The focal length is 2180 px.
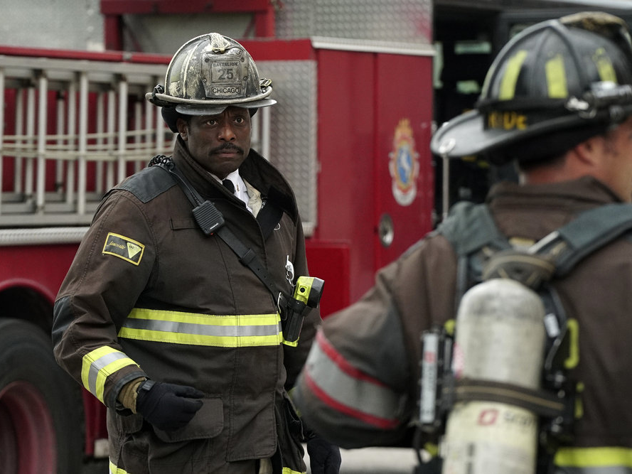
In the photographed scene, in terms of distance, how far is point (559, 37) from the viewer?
12.3ft

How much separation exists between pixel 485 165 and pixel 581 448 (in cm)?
1296

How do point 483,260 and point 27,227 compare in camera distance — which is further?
point 27,227

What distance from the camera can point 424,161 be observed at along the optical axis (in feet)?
43.6

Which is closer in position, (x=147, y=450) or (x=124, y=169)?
(x=147, y=450)

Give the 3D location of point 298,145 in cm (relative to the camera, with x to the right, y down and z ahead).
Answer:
(-9, -48, 1135)

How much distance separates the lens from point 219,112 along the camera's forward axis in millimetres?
6441

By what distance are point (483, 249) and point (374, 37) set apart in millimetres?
8966

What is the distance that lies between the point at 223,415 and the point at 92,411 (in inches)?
151

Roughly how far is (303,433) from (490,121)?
3032 mm

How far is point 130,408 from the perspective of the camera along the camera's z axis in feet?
19.2

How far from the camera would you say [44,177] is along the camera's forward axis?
9.21 meters

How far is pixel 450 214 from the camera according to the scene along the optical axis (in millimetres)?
3977

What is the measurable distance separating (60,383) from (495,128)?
5877mm

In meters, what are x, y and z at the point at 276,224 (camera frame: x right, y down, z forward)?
(-0.12, -0.04, 6.72)

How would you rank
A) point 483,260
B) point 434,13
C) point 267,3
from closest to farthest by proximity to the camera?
point 483,260 → point 267,3 → point 434,13

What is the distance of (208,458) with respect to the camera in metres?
6.07

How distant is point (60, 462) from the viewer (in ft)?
31.2

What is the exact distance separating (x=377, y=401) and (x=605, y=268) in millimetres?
505

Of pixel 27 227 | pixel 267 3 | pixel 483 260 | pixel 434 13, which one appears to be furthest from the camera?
pixel 434 13

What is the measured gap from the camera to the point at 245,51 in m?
6.87

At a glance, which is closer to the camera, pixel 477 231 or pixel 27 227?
pixel 477 231

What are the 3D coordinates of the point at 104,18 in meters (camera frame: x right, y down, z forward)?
(-1.21, -1.26, 12.50)
